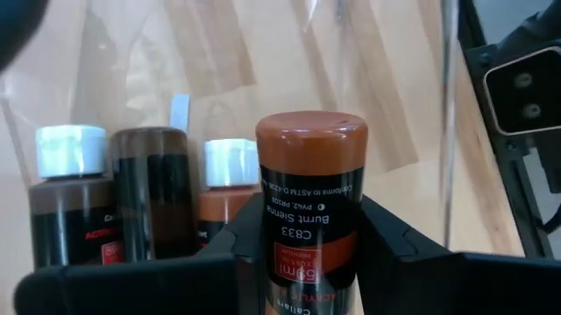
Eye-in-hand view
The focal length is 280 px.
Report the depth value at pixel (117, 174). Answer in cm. 12.9
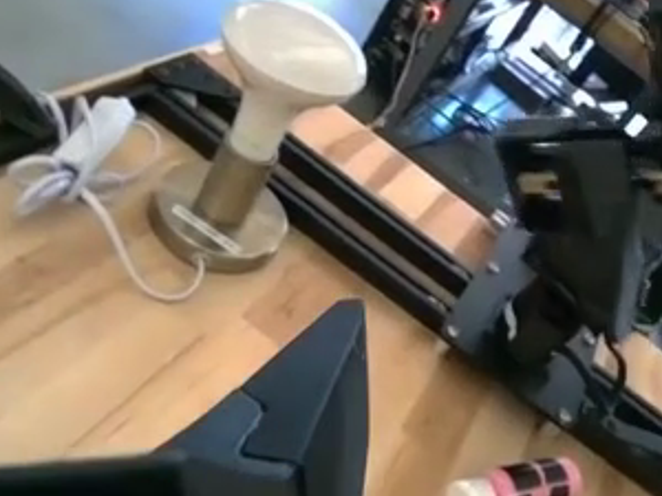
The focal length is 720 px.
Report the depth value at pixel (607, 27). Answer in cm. 156.0
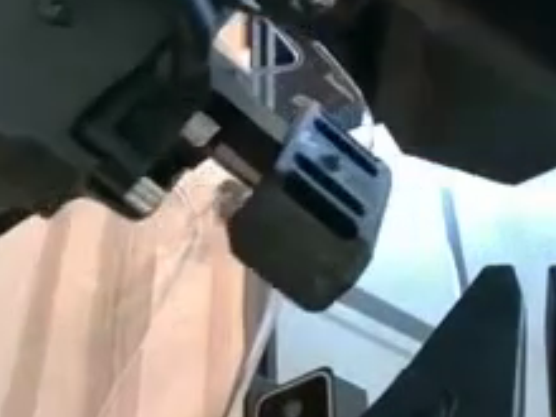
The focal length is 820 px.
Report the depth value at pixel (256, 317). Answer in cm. 42.7
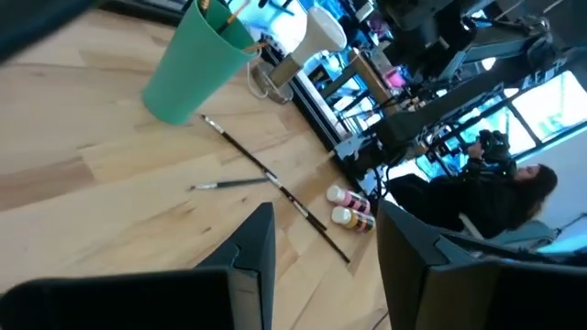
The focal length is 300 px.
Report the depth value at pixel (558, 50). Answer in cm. 47.9
